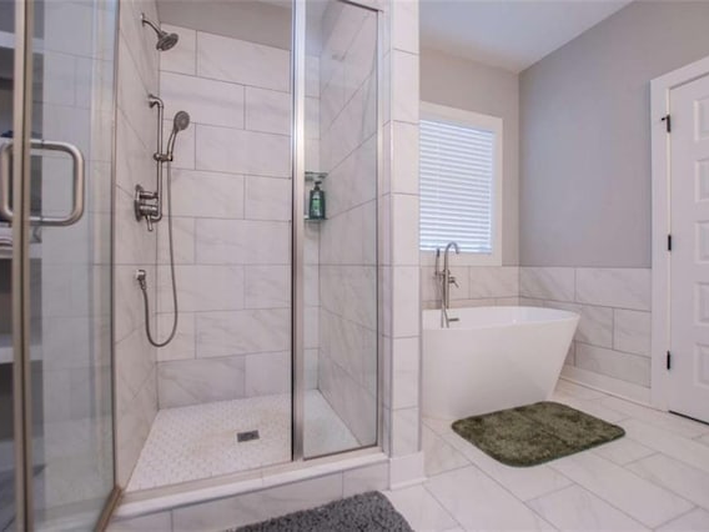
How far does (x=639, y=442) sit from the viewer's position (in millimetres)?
1762

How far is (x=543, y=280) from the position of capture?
2917 mm

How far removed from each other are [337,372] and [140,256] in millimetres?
1183

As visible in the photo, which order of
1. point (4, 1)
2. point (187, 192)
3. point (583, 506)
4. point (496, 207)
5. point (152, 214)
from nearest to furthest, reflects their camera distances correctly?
point (4, 1) → point (583, 506) → point (152, 214) → point (187, 192) → point (496, 207)

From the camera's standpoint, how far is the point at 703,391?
1970mm

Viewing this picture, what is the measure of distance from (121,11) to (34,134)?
98 centimetres

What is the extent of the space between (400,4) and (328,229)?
1092 millimetres

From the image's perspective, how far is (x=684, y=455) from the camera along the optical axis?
1638 mm

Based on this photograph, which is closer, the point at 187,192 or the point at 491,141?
the point at 187,192

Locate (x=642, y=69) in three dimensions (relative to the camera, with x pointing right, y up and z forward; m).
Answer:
(1.93, 1.32, 2.29)

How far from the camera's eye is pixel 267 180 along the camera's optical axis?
2413 mm

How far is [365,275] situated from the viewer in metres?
1.67

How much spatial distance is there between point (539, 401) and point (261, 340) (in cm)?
190

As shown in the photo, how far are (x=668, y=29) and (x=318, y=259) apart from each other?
2.63 m

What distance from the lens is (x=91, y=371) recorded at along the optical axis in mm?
1159

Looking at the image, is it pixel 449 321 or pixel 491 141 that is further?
pixel 491 141

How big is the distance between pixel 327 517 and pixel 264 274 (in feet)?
5.00

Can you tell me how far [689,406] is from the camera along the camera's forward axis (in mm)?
2031

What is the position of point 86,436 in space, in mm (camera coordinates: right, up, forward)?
(-842, -537, 1117)

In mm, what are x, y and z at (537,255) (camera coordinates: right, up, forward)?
(1590, 92, 2984)

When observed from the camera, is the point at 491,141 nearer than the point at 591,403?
No

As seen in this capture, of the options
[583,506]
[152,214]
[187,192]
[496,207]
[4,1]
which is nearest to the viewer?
[4,1]

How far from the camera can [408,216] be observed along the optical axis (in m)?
1.49
